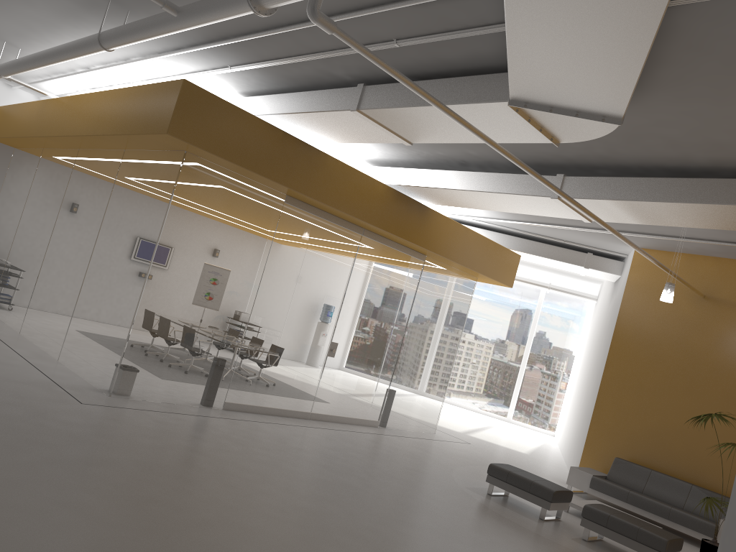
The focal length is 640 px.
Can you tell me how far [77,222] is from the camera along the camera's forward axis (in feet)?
33.3

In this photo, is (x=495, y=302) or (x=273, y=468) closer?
(x=273, y=468)

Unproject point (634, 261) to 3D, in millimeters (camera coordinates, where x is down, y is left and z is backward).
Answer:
(-260, -4938, -11819)

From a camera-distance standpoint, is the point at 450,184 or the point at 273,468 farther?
the point at 450,184

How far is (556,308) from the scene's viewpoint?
65.1 feet

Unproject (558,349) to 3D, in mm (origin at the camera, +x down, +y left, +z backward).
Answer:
(2272, -5864, -19660)

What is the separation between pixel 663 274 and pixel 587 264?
1904mm

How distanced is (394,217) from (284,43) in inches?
157

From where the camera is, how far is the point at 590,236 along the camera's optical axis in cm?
1200

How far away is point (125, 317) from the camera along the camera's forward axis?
8258mm

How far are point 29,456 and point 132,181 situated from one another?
192 inches

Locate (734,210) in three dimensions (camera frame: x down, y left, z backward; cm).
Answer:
(-71, -399, -693)

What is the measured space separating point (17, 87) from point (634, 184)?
39.6 ft

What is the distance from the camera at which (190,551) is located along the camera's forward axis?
4282mm

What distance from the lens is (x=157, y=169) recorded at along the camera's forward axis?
869 centimetres

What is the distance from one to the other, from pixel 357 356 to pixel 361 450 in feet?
7.07

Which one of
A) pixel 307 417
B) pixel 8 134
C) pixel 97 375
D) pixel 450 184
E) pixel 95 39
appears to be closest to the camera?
pixel 95 39

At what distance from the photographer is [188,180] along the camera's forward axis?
8359mm

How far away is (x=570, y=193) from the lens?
811 cm

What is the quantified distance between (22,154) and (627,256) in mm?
12444

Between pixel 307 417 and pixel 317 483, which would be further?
pixel 307 417

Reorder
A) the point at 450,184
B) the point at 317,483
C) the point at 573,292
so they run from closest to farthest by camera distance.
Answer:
the point at 317,483 < the point at 450,184 < the point at 573,292

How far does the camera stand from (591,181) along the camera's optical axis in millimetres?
7953
